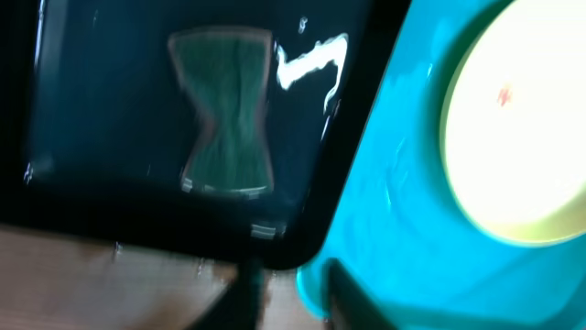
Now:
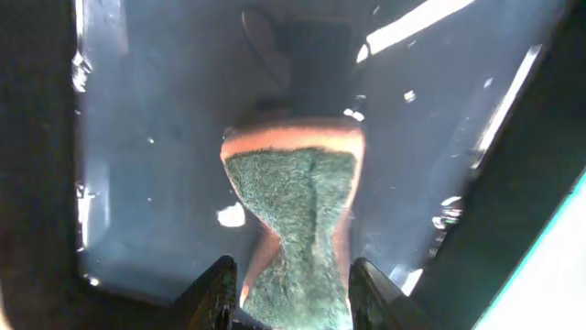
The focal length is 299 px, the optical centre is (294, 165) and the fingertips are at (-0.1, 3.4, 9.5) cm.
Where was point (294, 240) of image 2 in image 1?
[225, 106]
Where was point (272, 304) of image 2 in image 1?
[209, 167]
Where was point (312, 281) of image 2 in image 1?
[240, 147]
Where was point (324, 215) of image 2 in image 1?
[246, 89]
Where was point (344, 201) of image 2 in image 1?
[260, 78]
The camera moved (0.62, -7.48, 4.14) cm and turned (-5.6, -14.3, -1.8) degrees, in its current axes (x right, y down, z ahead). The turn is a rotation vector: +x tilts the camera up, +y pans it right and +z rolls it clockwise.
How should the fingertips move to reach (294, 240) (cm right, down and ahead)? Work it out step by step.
Match in image 1: (225, 106)
Lens distortion: small
Corrected for the turn = (225, 106) rotated by (5.6, 14.3, 1.8) degrees = (302, 76)
Shift in y = 76 − 240 = -164 px
Pixels from centre = 76 − 165 = -89 px
Depth = (focal length × move down − pixels from centre × move ahead) / shift = (299 × (-7.48) − (-89) × 4.14) / (-164) = (-2236.52 − (-368.46)) / (-164) = -1868.06 / (-164) = 11.4 cm
Right of the camera = (x − centre x) × depth / focal length = (294 − 294) × 11.4 / 299 = 0.0 cm
Down from the camera = (y − centre y) × depth / focal length = (240 − 165) × 11.4 / 299 = 2.9 cm
Offset = (right, down, depth) − fingertips = (0.0, 2.9, 11.4) − (-0.1, 3.4, 9.5) = (0.1, -0.5, 1.9) cm
Is that point where the fingertips would close? no
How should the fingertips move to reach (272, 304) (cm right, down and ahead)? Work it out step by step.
Match in image 1: (209, 167)
Lens distortion: small
Corrected for the turn = (209, 167) rotated by (5.6, 14.3, 1.8) degrees = (286, 137)
Shift in y = 137 − 304 = -167 px
Pixels from centre = 137 − 165 = -28 px
Depth = (focal length × move down − pixels from centre × move ahead) / shift = (299 × (-7.48) − (-28) × 4.14) / (-167) = (-2236.52 − (-115.92)) / (-167) = -2120.6 / (-167) = 12.7 cm
Right of the camera = (x − centre x) × depth / focal length = (272 − 294) × 12.7 / 299 = -0.9 cm
Down from the camera = (y − centre y) × depth / focal length = (304 − 165) × 12.7 / 299 = 5.9 cm
Offset = (right, down, depth) − fingertips = (-0.9, 5.9, 12.7) − (-0.1, 3.4, 9.5) = (-0.8, 2.5, 3.2) cm
Is that point where the fingertips would close? no
